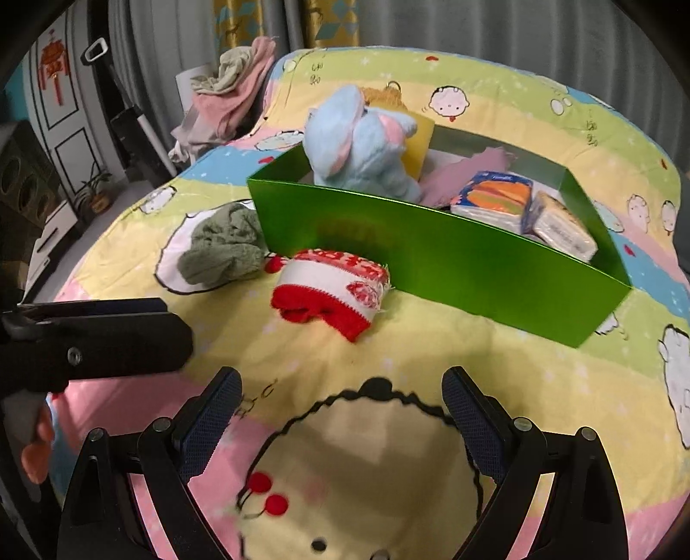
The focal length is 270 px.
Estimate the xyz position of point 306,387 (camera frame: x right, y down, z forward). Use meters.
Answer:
(-0.021, 0.053, 0.147)

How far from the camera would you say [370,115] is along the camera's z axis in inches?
5.11

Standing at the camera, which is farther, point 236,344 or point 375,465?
point 236,344

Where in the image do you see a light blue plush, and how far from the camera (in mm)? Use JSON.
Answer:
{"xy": [357, 142], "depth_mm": 131}

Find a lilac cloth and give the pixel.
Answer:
(466, 172)

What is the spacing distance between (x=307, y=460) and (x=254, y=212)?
0.667 feet

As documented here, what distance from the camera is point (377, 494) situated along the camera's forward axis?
0.104 metres

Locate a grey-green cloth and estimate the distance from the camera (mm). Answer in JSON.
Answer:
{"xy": [224, 245], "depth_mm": 189}

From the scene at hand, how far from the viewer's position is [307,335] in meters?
0.170

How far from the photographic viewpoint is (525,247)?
114mm

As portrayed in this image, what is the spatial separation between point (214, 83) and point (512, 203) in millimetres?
703

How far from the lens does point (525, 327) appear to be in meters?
0.154

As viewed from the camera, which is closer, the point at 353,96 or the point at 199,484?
the point at 199,484

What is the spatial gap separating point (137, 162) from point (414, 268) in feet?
4.480

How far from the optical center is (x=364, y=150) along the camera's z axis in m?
0.132

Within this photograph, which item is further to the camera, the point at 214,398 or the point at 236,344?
the point at 236,344

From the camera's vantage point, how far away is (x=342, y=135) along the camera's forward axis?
13.1cm

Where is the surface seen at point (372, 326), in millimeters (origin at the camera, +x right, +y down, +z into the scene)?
(19, 20, 170)

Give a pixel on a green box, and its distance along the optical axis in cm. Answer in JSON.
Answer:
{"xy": [431, 258], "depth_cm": 15.1}

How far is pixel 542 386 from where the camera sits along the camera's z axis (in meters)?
0.129

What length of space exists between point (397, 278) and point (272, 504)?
0.159 m
